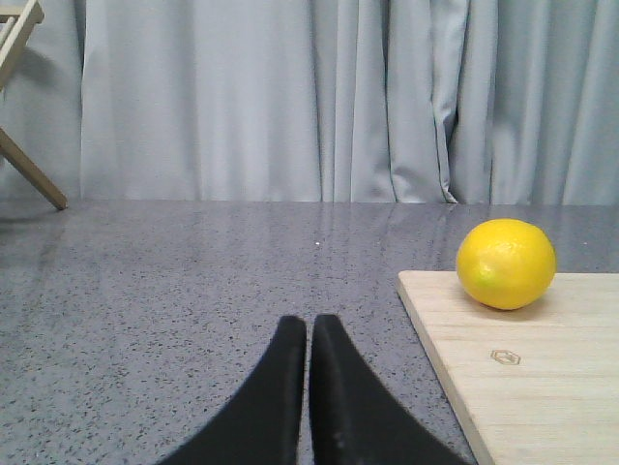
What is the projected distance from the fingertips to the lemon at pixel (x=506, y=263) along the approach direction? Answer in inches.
Something like 7.8 inches.
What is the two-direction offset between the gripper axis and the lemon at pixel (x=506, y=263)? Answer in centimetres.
Shift 13.8 centimetres right and 7.6 centimetres down.
